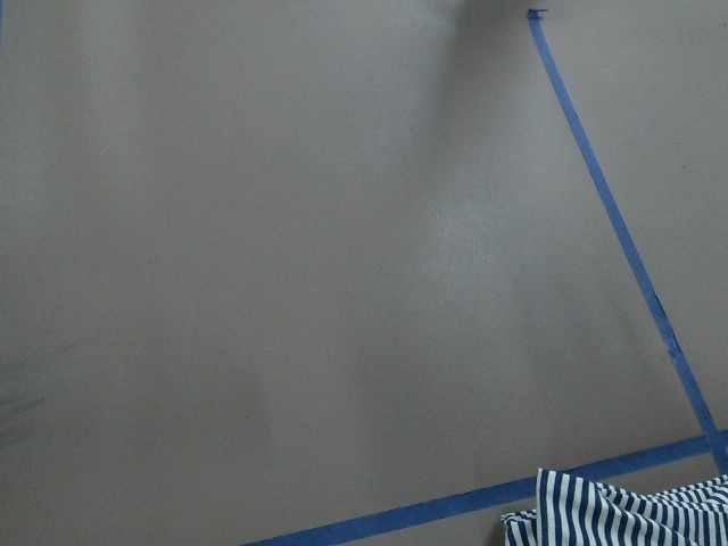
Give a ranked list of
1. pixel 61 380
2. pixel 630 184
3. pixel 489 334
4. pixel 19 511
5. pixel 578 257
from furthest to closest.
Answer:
pixel 630 184 > pixel 578 257 > pixel 489 334 > pixel 61 380 > pixel 19 511

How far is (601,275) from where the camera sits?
347 millimetres

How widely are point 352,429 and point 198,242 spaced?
14.3cm

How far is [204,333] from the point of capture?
29.9cm

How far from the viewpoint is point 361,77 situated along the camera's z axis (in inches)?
15.18

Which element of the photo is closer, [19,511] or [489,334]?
[19,511]

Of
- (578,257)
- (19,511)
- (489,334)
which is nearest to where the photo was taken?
(19,511)

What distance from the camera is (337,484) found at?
277mm

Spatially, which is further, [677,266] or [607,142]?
[607,142]

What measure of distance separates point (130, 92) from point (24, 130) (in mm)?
69

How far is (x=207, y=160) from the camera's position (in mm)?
343

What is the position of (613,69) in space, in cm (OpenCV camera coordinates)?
(19.9, -16.5, 42.2)

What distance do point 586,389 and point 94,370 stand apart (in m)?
0.28

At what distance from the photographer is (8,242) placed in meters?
0.30

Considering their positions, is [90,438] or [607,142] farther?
[607,142]

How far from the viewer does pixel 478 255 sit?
0.34 metres

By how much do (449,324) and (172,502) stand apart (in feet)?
0.58

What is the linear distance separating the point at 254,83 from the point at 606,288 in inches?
10.88

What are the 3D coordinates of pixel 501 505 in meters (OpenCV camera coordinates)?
(0.073, 0.123, 0.283)

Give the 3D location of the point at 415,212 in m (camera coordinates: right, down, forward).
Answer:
(0.034, -0.042, 0.347)

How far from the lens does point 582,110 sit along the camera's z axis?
0.40 meters

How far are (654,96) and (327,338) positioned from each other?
0.33 metres

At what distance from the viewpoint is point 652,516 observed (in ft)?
0.93
